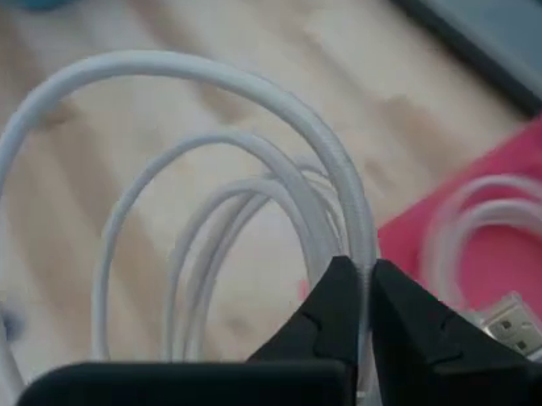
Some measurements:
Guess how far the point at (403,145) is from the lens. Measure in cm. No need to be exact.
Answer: 35 cm
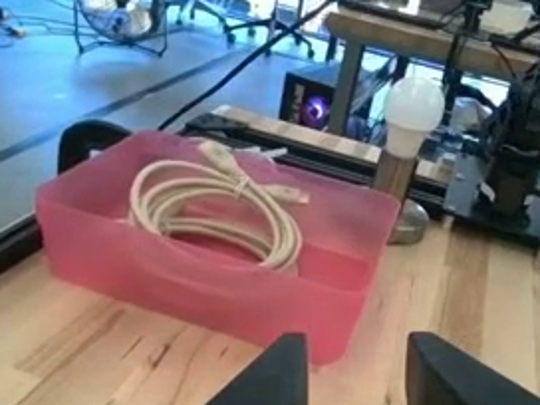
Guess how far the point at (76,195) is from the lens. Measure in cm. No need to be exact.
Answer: 52 cm
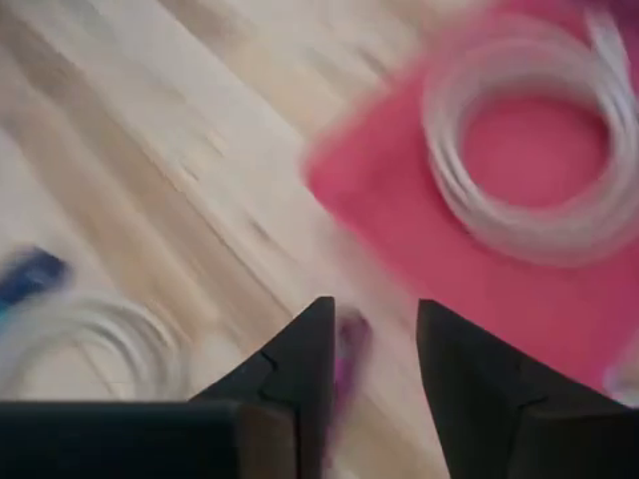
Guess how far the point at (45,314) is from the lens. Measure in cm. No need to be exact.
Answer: 32 cm
